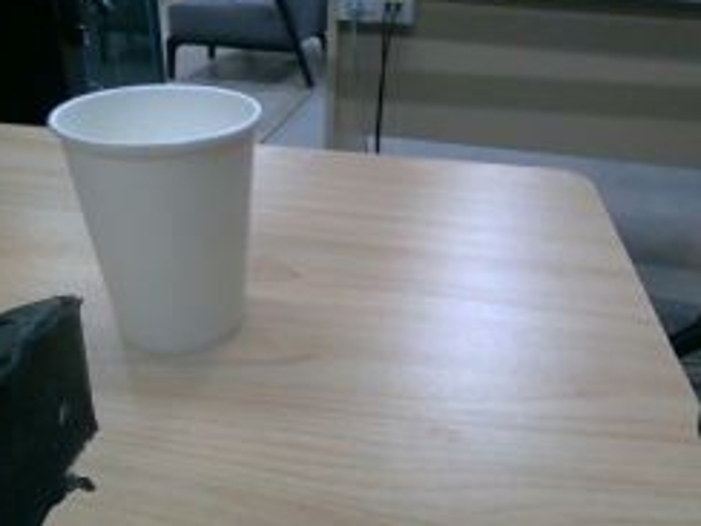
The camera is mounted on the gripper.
extra depth of the surface at (463, 67) over the surface at (420, 472) (centimetres) ... 125.9
extra depth of the surface at (647, 12) over the surface at (214, 507) (centimetres) ... 116.0
extra depth of the surface at (280, 185) over the surface at (406, 306) (centimetres) ... 12.0
the surface at (136, 27) depth (centimetres) ... 186.3
real distance the surface at (280, 185) to the surface at (406, 306) (centimetres) ... 15.6
